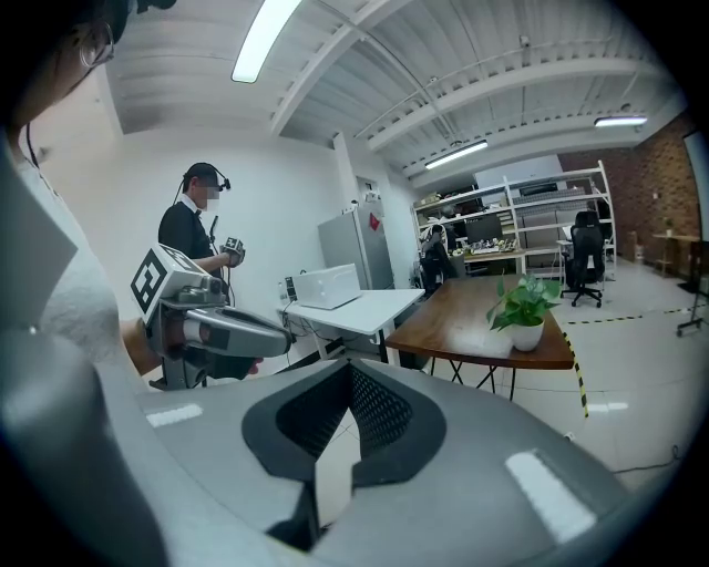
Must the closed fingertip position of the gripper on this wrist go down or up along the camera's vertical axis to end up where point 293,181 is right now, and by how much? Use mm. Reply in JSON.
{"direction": "up", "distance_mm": 1202}

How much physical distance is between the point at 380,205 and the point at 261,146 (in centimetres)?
177.0

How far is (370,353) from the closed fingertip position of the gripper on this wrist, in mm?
1772

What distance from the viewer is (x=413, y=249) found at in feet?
11.192

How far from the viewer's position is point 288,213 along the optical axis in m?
1.672

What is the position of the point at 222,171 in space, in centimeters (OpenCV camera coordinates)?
(-125.1, -106.4, 121.8)

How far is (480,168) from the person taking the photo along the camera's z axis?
9.009 ft

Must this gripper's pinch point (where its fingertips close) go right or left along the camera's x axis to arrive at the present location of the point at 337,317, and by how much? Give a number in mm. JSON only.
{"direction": "left", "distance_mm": 72}

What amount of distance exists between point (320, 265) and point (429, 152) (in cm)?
329.0

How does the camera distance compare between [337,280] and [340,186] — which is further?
[340,186]

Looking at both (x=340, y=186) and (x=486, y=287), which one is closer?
(x=486, y=287)

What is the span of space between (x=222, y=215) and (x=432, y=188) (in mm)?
4557

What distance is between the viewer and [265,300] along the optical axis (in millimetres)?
1472

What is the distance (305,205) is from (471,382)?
2.348 metres

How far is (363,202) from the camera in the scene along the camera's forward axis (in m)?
2.177

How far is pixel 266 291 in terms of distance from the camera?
1484 millimetres

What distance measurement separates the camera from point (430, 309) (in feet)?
2.607

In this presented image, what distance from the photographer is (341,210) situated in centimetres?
216.3

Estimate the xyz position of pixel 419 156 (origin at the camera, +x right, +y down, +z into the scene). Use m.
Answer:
(1.453, -2.662, 2.986)

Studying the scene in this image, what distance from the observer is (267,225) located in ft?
4.994

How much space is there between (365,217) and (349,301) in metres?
0.857

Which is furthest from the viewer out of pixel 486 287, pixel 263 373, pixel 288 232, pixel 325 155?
pixel 325 155

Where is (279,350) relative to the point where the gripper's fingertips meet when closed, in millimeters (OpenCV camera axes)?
(-60, 12, 37)

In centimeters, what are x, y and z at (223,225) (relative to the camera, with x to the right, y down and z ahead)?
(-114.0, -49.4, 124.8)

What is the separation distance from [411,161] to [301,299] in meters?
3.793

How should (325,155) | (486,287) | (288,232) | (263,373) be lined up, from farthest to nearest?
(325,155) > (288,232) > (263,373) > (486,287)

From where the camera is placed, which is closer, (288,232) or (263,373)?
(263,373)
